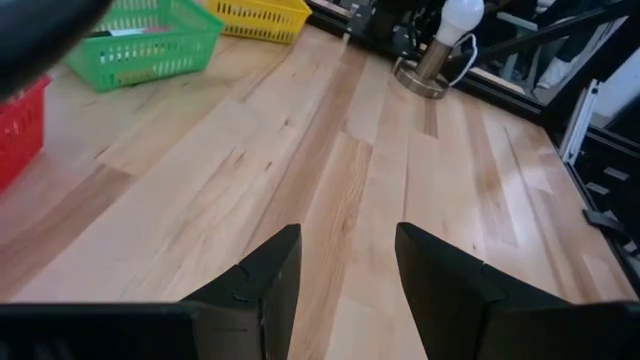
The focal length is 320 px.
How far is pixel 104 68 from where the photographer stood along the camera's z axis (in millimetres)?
285

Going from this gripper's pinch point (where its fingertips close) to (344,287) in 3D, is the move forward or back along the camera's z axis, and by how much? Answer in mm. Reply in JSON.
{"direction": "forward", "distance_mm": 131}

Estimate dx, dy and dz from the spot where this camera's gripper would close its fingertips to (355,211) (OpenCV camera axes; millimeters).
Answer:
(21, 7, 190)

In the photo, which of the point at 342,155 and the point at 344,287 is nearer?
the point at 344,287

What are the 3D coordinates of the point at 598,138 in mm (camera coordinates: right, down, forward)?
(529, -85, 613)

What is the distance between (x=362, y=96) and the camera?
466mm

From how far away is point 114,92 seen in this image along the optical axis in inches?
12.08

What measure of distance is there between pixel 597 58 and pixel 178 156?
0.655m

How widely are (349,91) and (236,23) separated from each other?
0.609ft

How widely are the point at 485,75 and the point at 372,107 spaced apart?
413mm

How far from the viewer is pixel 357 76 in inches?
19.98

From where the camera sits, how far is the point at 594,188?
0.654 meters

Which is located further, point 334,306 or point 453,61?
point 453,61

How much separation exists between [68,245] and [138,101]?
6.38 inches

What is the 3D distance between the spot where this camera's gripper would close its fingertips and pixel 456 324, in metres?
0.046

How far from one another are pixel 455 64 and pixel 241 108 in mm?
418

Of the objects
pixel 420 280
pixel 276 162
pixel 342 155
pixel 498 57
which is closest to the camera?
pixel 420 280

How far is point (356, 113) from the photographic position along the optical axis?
426mm

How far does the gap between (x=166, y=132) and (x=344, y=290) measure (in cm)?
20.8

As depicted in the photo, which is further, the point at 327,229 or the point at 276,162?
the point at 276,162

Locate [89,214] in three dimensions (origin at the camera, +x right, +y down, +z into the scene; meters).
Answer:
(-0.157, 0.021, 0.216)

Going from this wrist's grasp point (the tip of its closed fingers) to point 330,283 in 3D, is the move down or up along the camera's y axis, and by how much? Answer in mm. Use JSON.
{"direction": "down", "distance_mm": 55}

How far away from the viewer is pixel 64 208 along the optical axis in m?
0.214

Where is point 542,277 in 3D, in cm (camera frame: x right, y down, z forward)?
(21.8, 9.4, 31.8)

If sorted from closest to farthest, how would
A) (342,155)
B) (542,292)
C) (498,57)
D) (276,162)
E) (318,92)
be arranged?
(542,292), (276,162), (342,155), (318,92), (498,57)

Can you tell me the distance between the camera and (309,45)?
53.4cm

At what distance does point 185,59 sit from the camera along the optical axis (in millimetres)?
349
